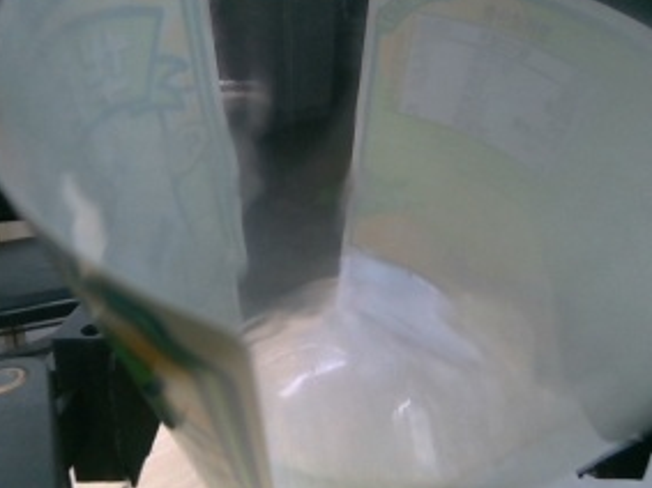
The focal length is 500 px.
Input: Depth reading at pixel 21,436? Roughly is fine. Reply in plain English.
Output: I'd estimate 53 millimetres.
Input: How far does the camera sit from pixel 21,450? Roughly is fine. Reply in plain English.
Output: Its depth is about 51 millimetres.
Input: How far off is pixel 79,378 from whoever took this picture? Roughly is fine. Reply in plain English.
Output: It's 67 millimetres away.
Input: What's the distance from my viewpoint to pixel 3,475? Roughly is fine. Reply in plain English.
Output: Estimated at 48 millimetres.
